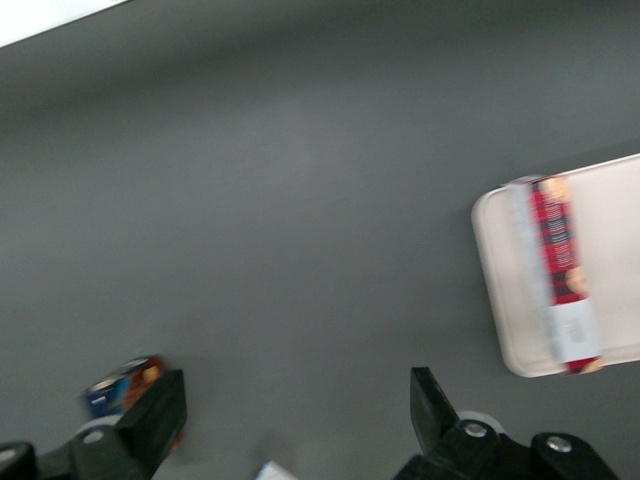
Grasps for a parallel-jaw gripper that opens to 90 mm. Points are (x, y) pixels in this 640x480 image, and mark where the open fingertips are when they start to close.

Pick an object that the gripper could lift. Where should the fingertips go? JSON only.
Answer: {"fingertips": [[533, 284], [583, 269]]}

